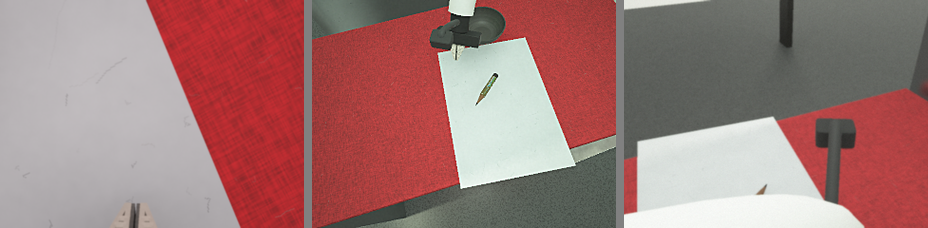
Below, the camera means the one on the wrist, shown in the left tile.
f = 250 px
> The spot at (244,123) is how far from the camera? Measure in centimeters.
Approximately 14.9 centimeters
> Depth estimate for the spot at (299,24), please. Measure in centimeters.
Approximately 14.5 centimeters
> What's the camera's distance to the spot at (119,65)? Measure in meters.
Approximately 0.143 meters
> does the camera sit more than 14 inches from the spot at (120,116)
No
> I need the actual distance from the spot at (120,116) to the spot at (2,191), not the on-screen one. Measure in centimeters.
Approximately 8.1 centimeters
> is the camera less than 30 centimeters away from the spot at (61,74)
Yes
